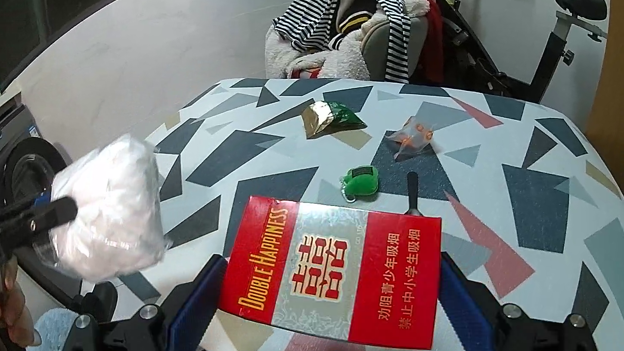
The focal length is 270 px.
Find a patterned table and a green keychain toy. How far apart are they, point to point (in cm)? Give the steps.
Patterned table: pixel (544, 211), depth ≈ 23.8 cm
Green keychain toy: pixel (359, 183), depth ≈ 29.1 cm
Gap across the image ≈ 22.4 cm
Depth gap = 29.1 - 23.8 = 5.3 cm
Total distance = √(gap across the image² + depth gap²) = √(22.4² + 5.3²) = 23.0 cm
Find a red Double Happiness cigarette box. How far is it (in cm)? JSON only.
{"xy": [330, 275], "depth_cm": 9.7}
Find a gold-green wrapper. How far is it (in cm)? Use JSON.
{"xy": [330, 117], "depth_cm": 40.3}
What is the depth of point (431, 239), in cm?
10.0
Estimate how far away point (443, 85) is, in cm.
95.2
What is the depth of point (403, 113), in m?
0.441
